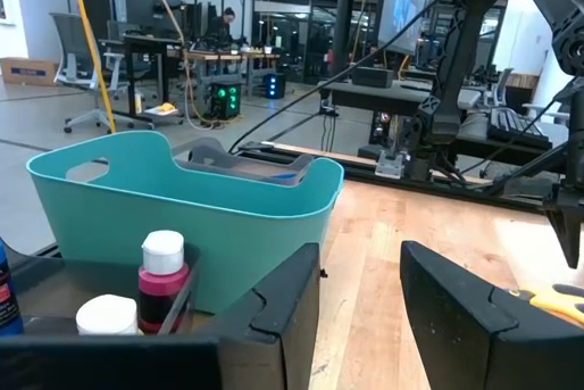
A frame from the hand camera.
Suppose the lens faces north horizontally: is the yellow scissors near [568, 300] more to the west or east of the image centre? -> east
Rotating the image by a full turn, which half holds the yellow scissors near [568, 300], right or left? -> right
